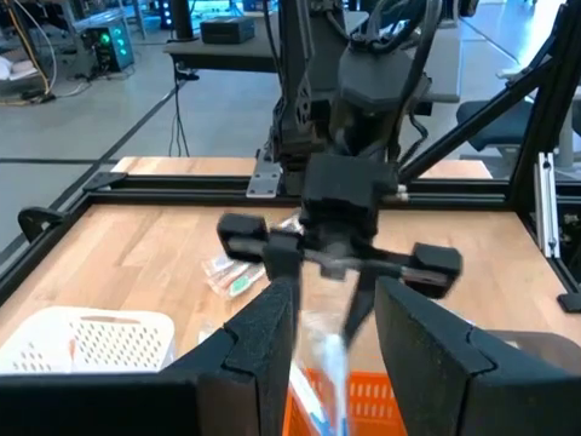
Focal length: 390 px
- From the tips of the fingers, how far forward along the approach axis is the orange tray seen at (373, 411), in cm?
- 18.1 centimeters.
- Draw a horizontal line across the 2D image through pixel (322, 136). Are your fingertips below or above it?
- Below.
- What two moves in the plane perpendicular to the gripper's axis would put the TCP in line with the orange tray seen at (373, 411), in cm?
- Right: 6.1 centimeters; down: 23.0 centimeters.
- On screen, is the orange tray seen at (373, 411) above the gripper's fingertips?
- No.
